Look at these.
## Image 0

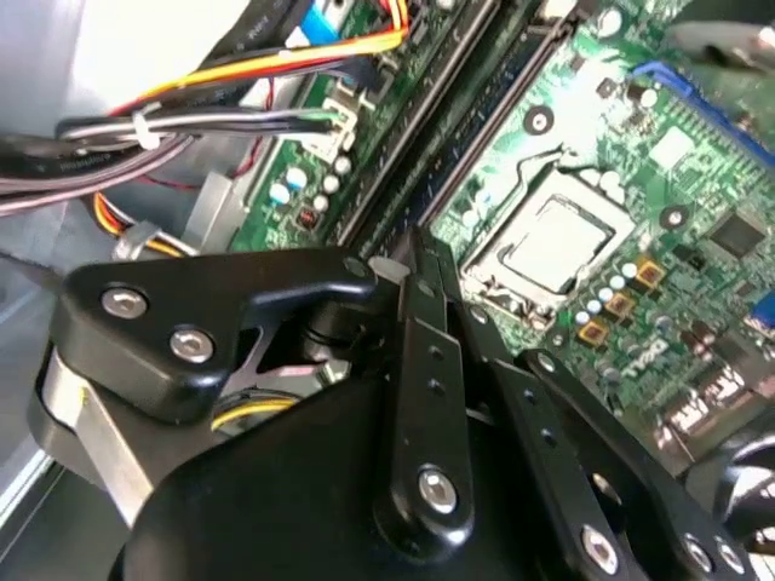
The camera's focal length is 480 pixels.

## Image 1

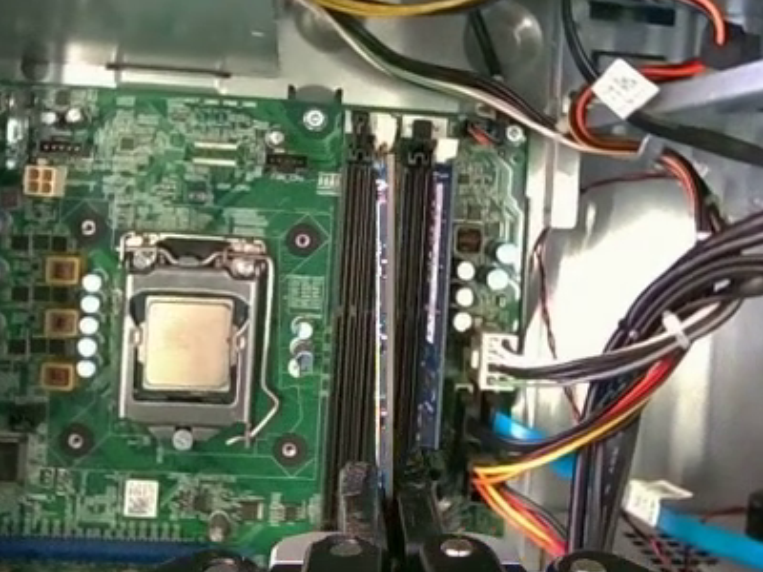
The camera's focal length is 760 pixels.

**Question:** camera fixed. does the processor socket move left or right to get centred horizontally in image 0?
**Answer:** left

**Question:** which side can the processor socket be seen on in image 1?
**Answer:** left

